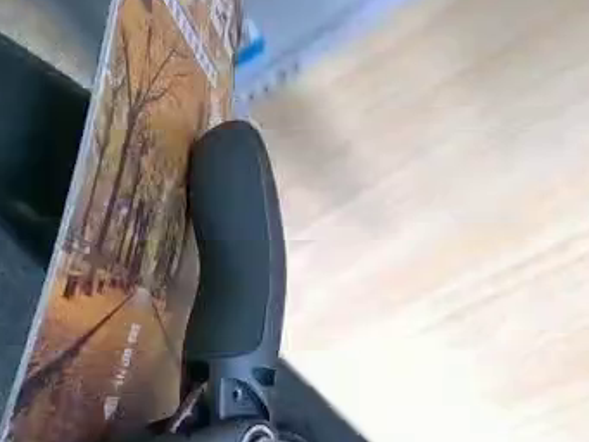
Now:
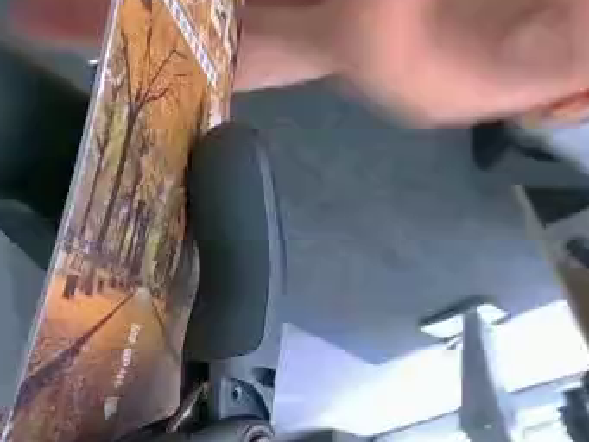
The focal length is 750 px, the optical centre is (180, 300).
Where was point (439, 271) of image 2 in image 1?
out of view
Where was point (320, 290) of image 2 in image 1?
out of view
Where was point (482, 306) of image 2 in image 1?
out of view
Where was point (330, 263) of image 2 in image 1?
out of view
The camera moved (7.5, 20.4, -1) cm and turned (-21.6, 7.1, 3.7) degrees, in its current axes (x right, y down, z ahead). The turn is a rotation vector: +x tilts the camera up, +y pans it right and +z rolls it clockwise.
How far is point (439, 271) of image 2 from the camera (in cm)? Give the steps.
In image 1: out of view, so can't triangulate
Depth ≈ 284.4 cm
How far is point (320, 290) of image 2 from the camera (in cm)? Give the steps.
In image 1: out of view, so can't triangulate
Depth ≈ 277.8 cm
